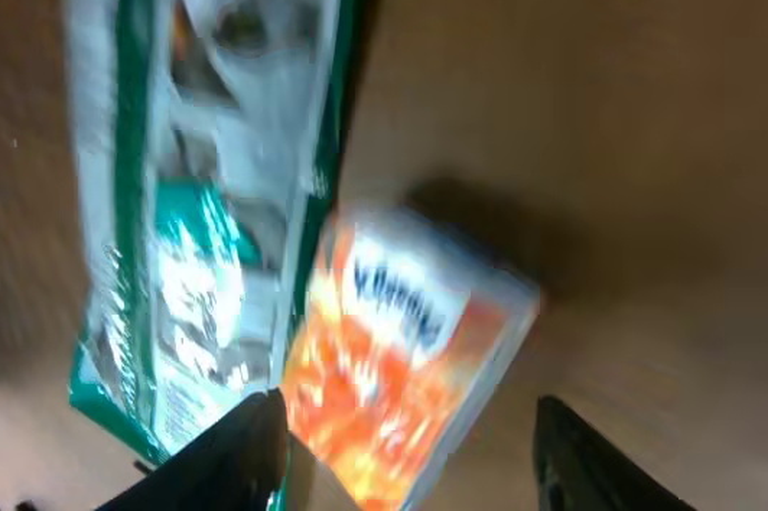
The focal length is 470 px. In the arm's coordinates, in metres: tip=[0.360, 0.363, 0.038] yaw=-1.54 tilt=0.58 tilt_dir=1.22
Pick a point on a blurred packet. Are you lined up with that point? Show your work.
Blurred packet: at (402, 351)
Spot straight below the gripper: (442, 378)
Gap right in the picture ≈ -0.011 m
Gap up in the picture ≈ 0.004 m
Picture right, in the arm's axes = (cos(yaw), sin(yaw)) = (cos(-1.54), sin(-1.54)) = (0.031, -1.000)
Picture up, in the arm's axes = (-sin(yaw), cos(yaw)) = (1.000, 0.031)
Move = gap right · picture right + gap up · picture up = -0.011 · (0.031, -1.000) + 0.004 · (1.000, 0.031) = (0.004, 0.011) m
Target = tip + move = (0.360, 0.363) + (0.004, 0.011) = (0.364, 0.374) m
Distance to move = √(0.004² + 0.011²) = 0.012 m
Lined up (within 0.02 m)? 0.012 < 0.02, so yes
